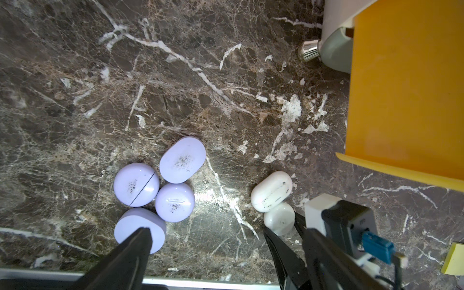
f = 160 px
Q: narrower than 3 cm, the small lilac-tinted rounded case at pixel (174, 202)? Reply YES or NO.
A: NO
Q: How far are the shiny metal knob at pixel (308, 49) and the small lilac-tinted rounded case at pixel (174, 202) from each other (cm)? A rough figure will do.
A: 25 cm
Q: If I'm looking through this camera, how far away is the small lilac-tinted rounded case at pixel (174, 202) (cm)? A rough figure will do.
A: 20 cm
